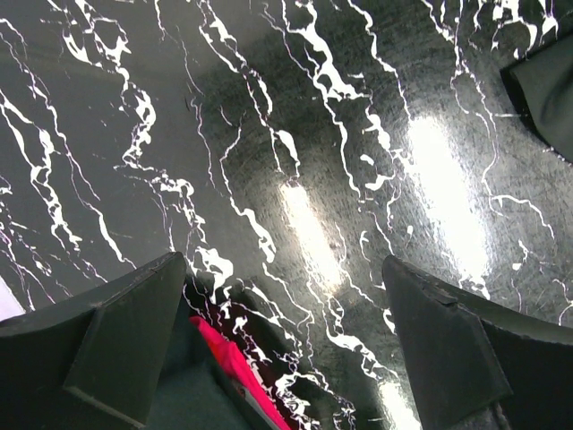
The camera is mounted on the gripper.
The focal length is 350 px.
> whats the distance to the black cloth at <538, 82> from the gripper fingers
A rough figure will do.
23 centimetres
